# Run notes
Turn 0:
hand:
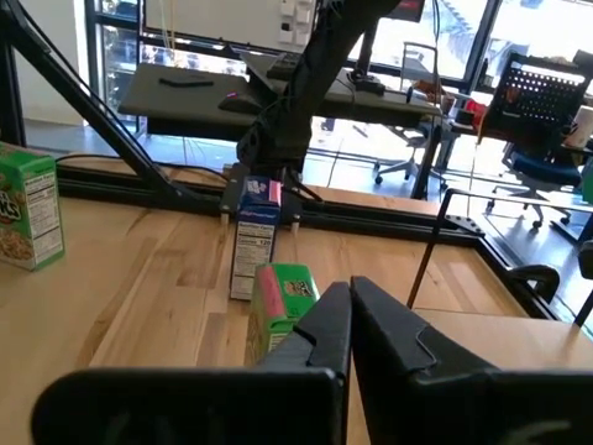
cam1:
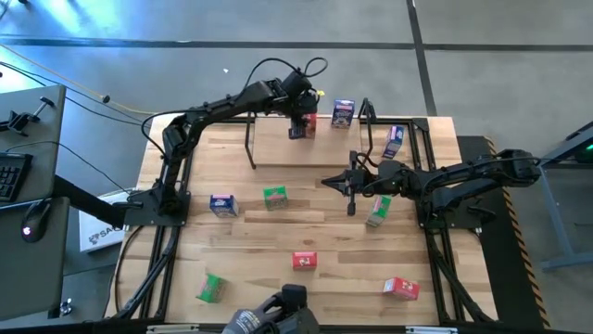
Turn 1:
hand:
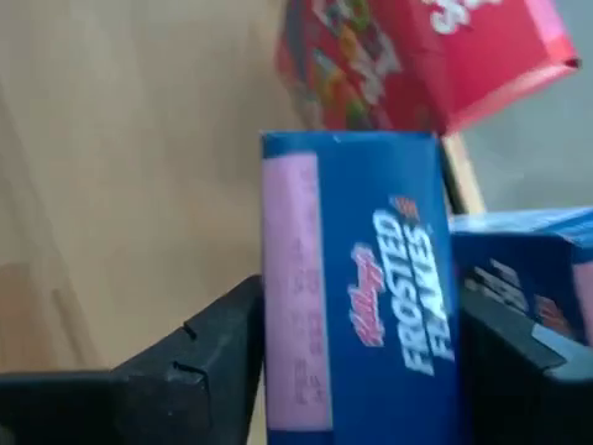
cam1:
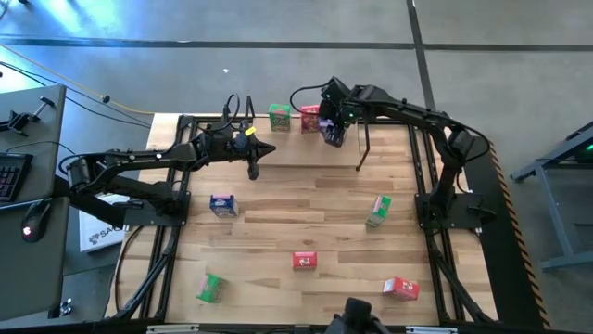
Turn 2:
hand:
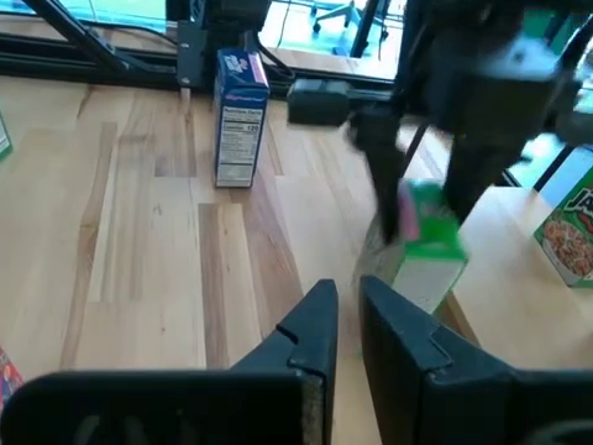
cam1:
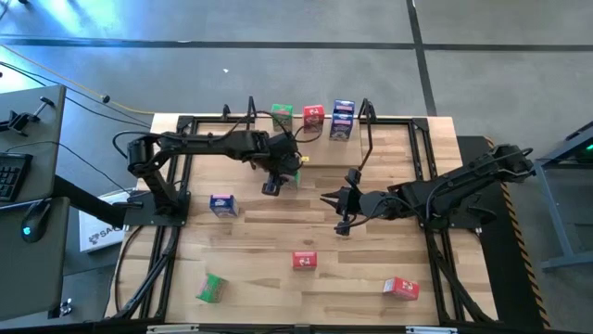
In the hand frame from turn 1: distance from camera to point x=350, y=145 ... 8 centimetres
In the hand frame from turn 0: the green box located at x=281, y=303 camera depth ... 26 centimetres
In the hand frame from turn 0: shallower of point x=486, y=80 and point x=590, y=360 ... Point x=590, y=360
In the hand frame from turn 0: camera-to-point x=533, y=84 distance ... 203 centimetres
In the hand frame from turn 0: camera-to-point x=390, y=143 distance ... 357 centimetres
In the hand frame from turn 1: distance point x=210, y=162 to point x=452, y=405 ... 16 centimetres
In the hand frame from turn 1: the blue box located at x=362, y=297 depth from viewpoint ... 7 centimetres
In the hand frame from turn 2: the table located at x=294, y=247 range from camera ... 40 centimetres
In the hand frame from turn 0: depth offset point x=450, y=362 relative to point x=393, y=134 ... -348 centimetres
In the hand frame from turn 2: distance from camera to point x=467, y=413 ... 4 centimetres
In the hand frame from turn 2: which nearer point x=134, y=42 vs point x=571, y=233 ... Point x=571, y=233
